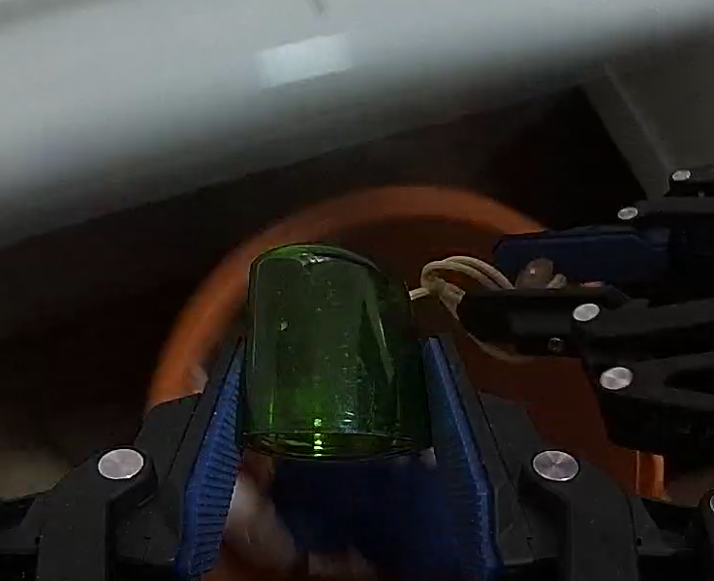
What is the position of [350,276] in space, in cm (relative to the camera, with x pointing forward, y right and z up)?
(11.7, -0.1, 0.3)

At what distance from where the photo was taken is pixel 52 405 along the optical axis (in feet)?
1.500

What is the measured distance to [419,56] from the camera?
19.1 centimetres

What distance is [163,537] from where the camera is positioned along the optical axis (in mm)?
70

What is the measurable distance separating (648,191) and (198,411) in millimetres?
548

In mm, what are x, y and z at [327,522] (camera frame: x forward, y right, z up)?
(360, -18, -148)

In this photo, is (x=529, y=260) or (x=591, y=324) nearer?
(x=591, y=324)

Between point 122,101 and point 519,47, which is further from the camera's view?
point 519,47

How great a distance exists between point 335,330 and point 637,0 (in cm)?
23.3

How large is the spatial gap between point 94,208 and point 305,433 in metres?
0.103

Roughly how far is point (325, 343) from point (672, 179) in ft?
0.478

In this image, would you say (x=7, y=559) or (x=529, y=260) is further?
(x=529, y=260)

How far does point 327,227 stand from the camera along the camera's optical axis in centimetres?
25.2

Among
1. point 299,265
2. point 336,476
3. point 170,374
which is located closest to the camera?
point 299,265

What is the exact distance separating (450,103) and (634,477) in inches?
8.04

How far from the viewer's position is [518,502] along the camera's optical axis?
7.8cm

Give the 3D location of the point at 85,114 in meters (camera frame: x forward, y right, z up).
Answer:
(0.154, -0.078, 0.049)

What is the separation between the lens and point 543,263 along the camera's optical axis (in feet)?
0.628

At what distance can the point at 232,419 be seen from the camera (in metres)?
0.102

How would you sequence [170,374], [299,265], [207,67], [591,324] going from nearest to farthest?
[299,265] < [591,324] < [207,67] < [170,374]

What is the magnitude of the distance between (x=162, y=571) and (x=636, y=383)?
102mm

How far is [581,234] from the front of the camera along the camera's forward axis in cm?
18.4

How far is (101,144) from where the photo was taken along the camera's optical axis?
155 millimetres
